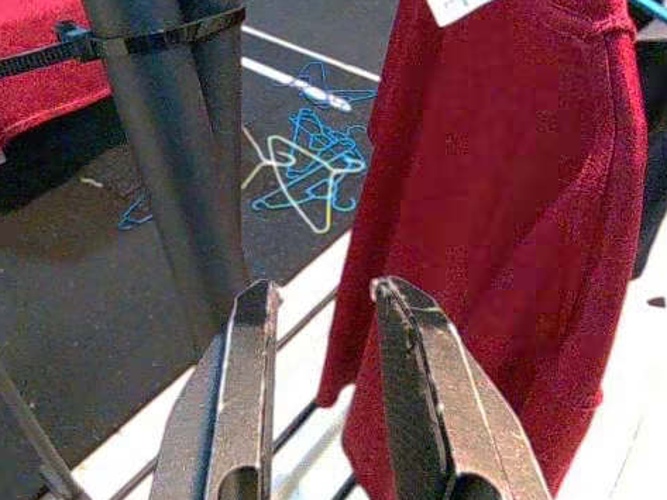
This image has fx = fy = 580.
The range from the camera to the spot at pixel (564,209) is 281 millimetres.
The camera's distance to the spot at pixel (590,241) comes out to 274 millimetres.
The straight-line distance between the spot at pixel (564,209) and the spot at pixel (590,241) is 19 millimetres.
